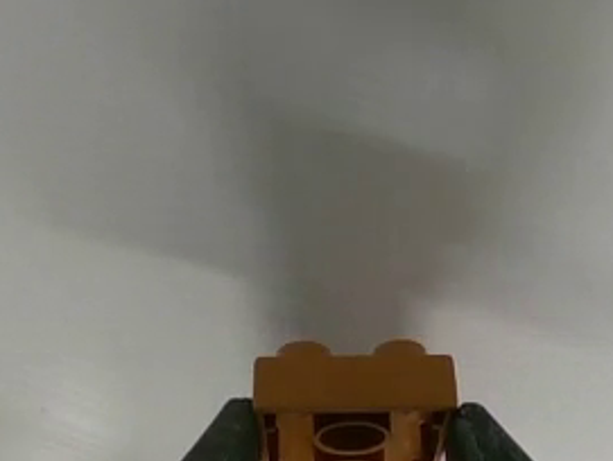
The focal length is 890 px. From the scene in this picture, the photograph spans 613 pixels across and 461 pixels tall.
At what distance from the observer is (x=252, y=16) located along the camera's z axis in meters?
0.136

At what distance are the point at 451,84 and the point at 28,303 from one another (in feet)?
0.367

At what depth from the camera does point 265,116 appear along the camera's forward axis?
148 millimetres

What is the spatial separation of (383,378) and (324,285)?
0.134 feet

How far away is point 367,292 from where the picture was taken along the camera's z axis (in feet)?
0.568

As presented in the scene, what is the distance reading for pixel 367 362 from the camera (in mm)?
138

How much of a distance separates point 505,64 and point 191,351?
102 millimetres

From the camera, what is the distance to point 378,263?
16.7 centimetres

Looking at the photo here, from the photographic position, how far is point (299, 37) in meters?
0.136

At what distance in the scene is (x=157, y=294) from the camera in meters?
0.188

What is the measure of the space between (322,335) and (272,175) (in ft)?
0.143

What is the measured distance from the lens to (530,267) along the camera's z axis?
0.521 ft

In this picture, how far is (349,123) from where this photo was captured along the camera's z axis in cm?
14.6

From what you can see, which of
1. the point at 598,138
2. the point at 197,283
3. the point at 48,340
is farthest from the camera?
the point at 48,340

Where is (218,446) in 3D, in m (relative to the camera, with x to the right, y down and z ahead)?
(-0.012, 0.029, 0.119)

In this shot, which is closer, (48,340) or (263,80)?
(263,80)

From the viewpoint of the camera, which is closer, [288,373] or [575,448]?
[288,373]

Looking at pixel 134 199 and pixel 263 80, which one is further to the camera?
pixel 134 199

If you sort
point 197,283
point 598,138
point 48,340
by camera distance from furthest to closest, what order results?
point 48,340 > point 197,283 > point 598,138

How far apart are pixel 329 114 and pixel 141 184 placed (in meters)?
0.041

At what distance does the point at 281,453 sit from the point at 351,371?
2.4 cm

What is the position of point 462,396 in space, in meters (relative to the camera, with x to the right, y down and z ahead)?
(0.034, 0.036, 0.190)

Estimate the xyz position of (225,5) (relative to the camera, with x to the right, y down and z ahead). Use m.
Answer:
(-0.012, -0.033, 0.135)
